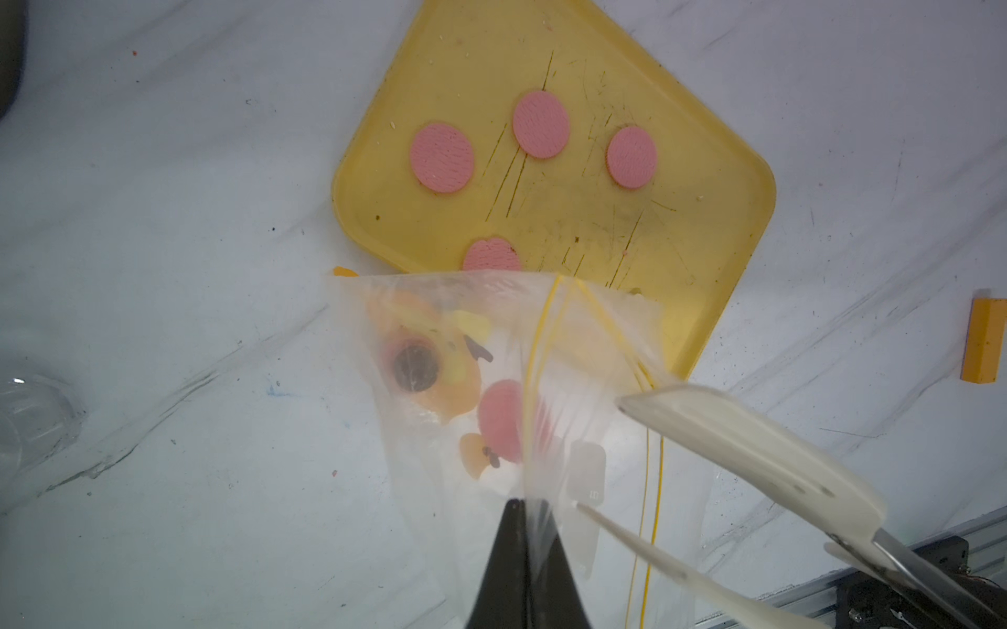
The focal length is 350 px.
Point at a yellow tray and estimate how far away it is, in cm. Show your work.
Pixel: (666, 241)
Edges: (384, 79), (746, 262)
Span in pixels = sqrt((746 - 384)^2 + (262 - 79)^2) = 406 px
True span ≈ 31.2 cm
Depth = focal length * true span / span in pixels = 350 * 31.2 / 406 = 26.9 cm
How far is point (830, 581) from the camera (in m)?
0.409
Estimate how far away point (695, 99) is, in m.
0.273
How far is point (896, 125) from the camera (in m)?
0.338
